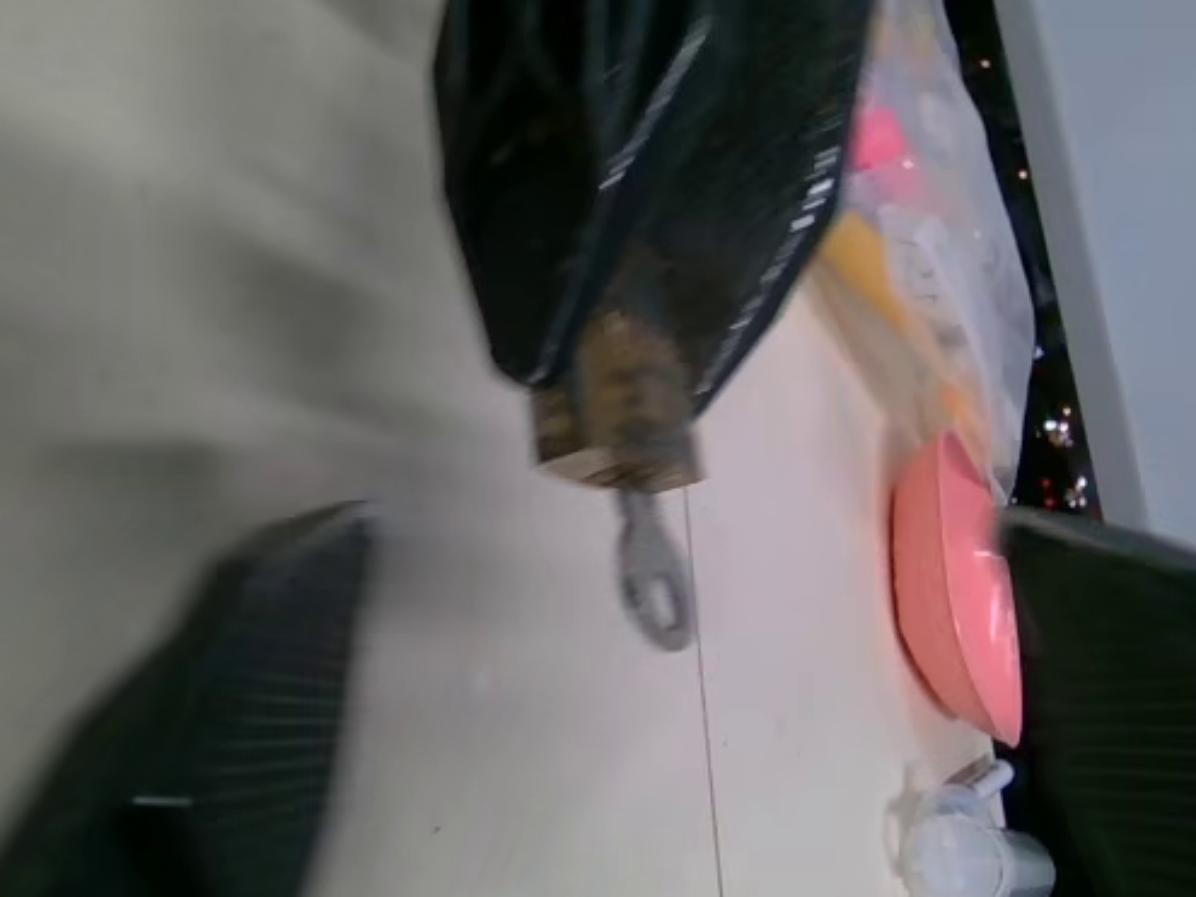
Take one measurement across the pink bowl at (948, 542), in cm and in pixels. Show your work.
Physical size ≈ 12.3 cm
Edges: (938, 439), (965, 718)
Apparent size = sqrt((965 - 938)^2 + (718 - 439)^2) = 280 px
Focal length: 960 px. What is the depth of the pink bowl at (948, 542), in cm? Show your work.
Depth = focal length * physical size / apparent size = 960 * 12.3 / 280 = 42.2 cm
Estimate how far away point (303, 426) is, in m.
0.16
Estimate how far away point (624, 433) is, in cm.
8.7
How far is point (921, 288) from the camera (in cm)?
41.2
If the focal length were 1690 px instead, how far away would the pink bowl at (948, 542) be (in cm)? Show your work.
Depth = focal length * physical size / apparent size = 1690 * 12.3 / 280 = 74.2 cm
